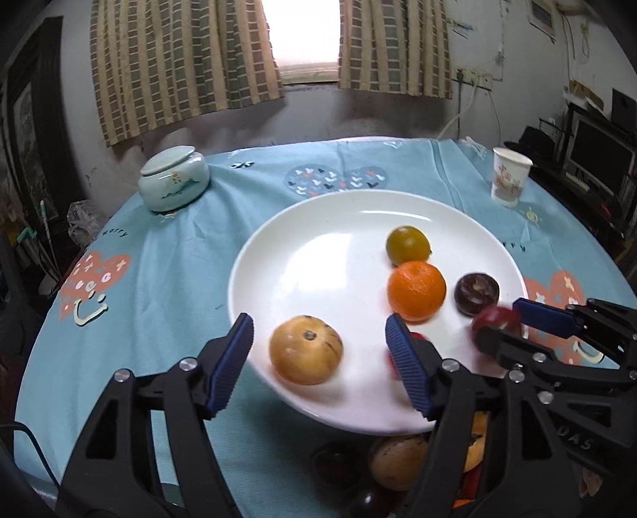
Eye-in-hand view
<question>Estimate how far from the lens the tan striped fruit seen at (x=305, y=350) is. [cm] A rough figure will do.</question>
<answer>approximately 13 cm</answer>
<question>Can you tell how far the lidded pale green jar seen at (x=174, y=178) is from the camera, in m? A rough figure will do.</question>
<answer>approximately 0.33 m</answer>
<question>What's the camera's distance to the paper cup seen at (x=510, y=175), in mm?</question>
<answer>approximately 278 mm</answer>
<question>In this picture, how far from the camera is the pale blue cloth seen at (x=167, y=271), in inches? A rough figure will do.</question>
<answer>approximately 10 in</answer>
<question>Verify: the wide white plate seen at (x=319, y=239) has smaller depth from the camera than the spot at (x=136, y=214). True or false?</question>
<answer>true</answer>
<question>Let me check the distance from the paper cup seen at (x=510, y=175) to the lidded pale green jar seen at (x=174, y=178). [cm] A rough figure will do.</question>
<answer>approximately 53 cm</answer>
